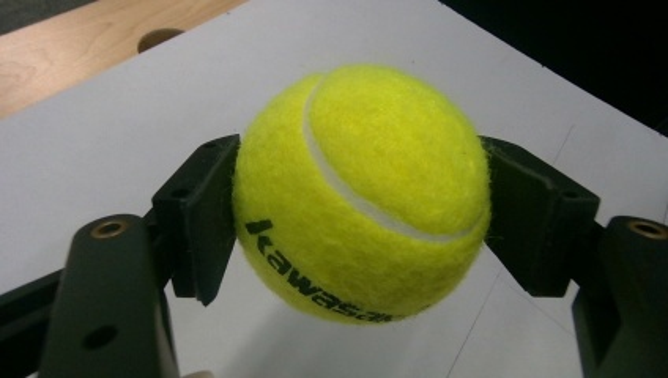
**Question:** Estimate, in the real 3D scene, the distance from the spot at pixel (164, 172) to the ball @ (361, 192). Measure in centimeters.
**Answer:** approximately 17.9 centimetres

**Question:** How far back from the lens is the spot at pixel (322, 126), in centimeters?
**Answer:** approximately 7.5 centimetres

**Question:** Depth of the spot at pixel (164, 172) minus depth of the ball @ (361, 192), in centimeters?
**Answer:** approximately 14.0 centimetres

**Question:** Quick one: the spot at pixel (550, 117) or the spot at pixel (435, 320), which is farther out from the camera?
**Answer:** the spot at pixel (550, 117)

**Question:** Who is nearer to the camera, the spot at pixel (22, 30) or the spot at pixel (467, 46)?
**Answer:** the spot at pixel (22, 30)

